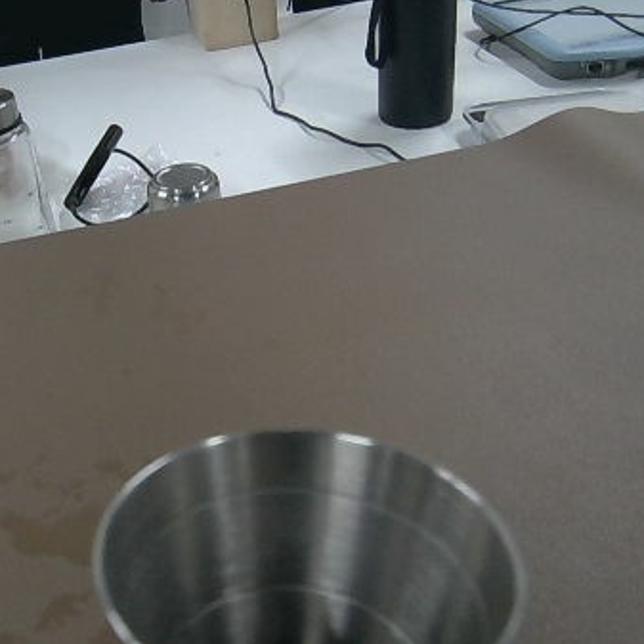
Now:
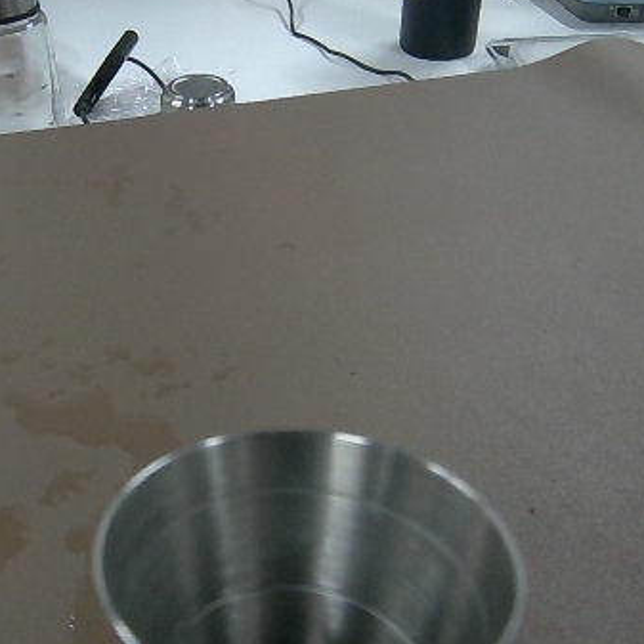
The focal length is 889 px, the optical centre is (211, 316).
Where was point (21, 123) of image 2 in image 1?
[10, 229]
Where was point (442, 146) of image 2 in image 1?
[418, 229]
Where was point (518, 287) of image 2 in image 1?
[499, 372]
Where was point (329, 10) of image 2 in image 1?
[309, 85]
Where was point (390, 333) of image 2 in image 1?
[376, 428]
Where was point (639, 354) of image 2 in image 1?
[621, 435]
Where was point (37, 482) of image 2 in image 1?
[34, 608]
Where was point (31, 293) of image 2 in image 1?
[24, 409]
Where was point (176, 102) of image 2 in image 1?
[162, 193]
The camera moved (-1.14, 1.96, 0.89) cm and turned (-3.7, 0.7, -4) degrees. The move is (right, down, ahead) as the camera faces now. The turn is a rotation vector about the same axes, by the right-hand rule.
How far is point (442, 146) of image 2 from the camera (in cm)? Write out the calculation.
Same point in image 1: (418, 229)
Lens distortion: small
Without the rotation = (418, 229) rotated by (3.7, -0.7, 4) degrees = (416, 185)
Disparity in y = 185 - 146 = 39 px
Pixels from centre = 185 - 316 = -131 px
Depth = (focal length * move down - pixels from centre * move ahead) / disparity = (889 * 1.96 - (-131) * 0.89) / 39 = (1742.44 - (-116.59)) / 39 = 1859.03 / 39 = 47.7 cm
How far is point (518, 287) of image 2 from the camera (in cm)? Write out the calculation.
Same point in image 1: (499, 372)
Lens distortion: small
Without the rotation = (499, 372) rotated by (3.7, -0.7, 4) degrees = (484, 334)
Disparity in y = 334 - 287 = 47 px
Pixels from centre = 334 - 316 = 18 px
Depth = (focal length * move down - pixels from centre * move ahead) / disparity = (889 * 1.96 - 18 * 0.89) / 47 = (1742.44 - 16.02) / 47 = 1726.42 / 47 = 36.7 cm
